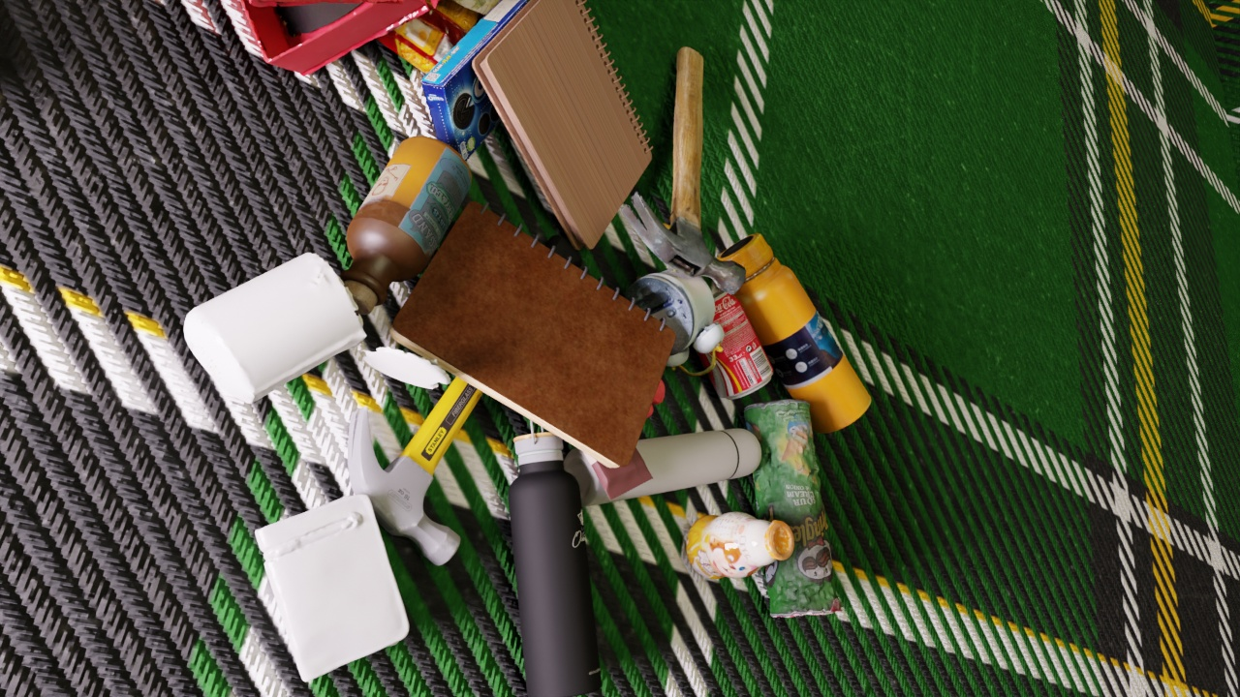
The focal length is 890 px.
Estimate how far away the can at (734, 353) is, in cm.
93.5
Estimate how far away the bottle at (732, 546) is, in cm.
84.8
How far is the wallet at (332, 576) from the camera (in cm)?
64.3
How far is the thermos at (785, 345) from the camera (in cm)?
100.4
